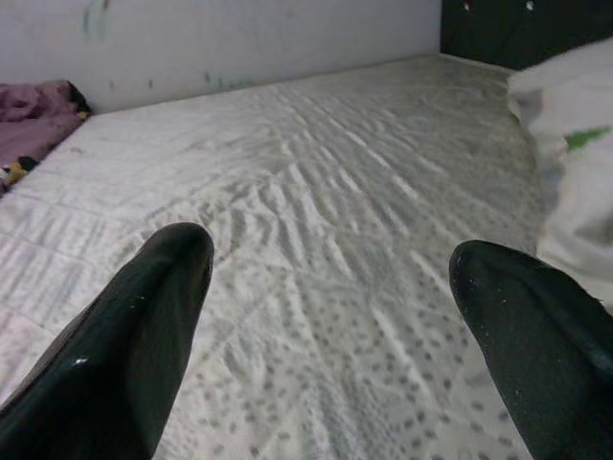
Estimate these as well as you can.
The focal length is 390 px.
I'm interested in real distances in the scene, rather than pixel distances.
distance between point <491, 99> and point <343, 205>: 0.57 meters
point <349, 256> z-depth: 0.46 meters
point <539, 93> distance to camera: 0.59 meters
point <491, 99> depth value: 0.89 meters
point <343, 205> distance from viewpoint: 0.56 meters
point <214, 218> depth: 0.58 meters
